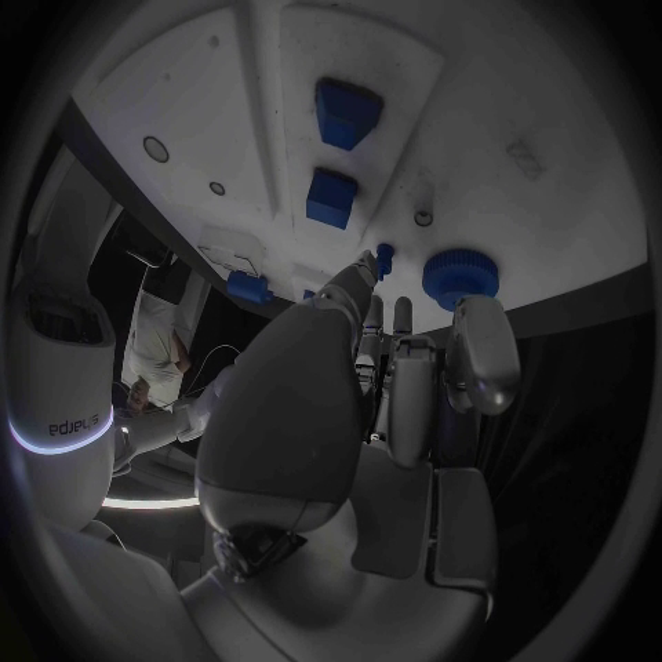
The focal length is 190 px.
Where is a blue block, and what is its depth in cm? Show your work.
Pixel: (330, 200)
Opposite edges: (323, 222), (337, 175)
Apparent span = sqrt((337 - 323)^2 + (222 - 175)^2) = 49 px
Real span: about 1.9 cm
Depth = focal length * real span / apparent span = 190 * 1.9 / 49 = 7.4 cm
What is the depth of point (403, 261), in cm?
13.3
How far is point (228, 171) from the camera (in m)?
0.083
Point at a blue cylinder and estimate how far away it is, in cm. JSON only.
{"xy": [242, 286], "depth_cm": 24.1}
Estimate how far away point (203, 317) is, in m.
1.409
